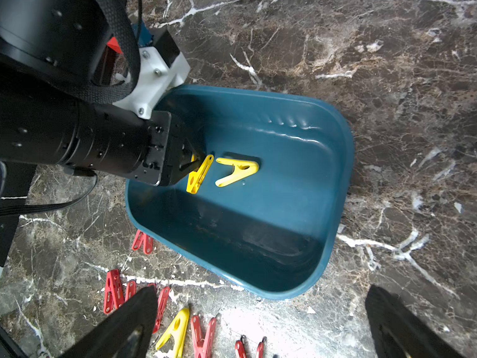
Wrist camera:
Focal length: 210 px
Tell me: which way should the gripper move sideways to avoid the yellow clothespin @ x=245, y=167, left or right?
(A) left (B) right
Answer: (B)
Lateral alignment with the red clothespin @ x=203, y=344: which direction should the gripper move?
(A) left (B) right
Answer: (A)
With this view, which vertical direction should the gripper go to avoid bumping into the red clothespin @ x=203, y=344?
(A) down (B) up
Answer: (B)
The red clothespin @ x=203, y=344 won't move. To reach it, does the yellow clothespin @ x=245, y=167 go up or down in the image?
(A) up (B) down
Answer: (B)
